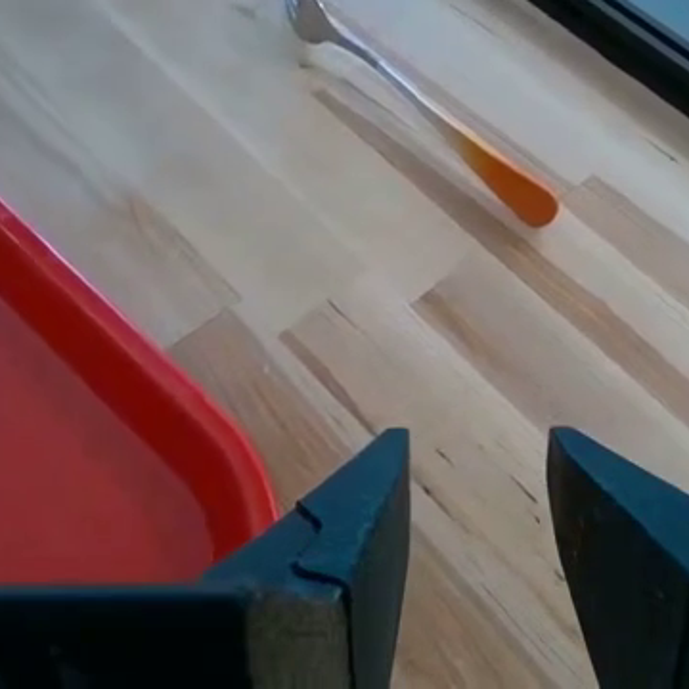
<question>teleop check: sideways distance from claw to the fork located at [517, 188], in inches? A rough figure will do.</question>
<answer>1 in right</answer>
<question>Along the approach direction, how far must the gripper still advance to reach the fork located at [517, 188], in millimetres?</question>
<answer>about 174 mm</answer>
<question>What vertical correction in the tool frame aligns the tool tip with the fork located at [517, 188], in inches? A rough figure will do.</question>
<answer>1 in up</answer>
